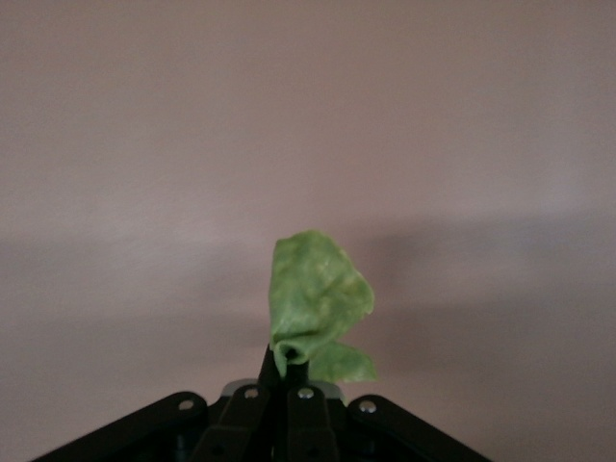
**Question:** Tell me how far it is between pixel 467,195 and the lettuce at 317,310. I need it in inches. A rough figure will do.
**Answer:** 7

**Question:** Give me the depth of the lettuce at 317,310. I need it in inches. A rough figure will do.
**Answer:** 6

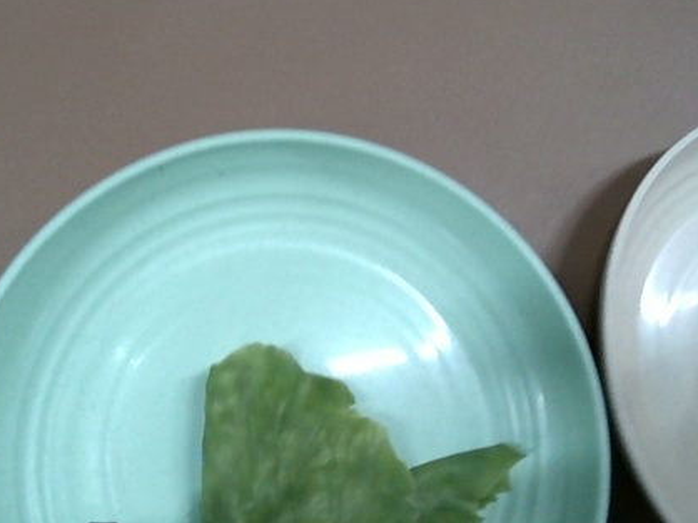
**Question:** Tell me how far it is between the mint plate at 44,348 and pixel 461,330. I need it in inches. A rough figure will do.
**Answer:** 5

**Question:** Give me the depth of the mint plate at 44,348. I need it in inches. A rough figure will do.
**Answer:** 8

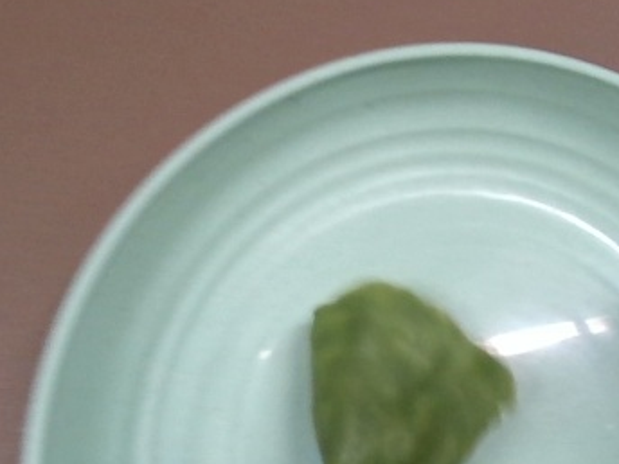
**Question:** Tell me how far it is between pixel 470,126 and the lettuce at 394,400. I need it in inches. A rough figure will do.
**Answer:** 3

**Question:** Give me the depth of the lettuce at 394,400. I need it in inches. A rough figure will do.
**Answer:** 6

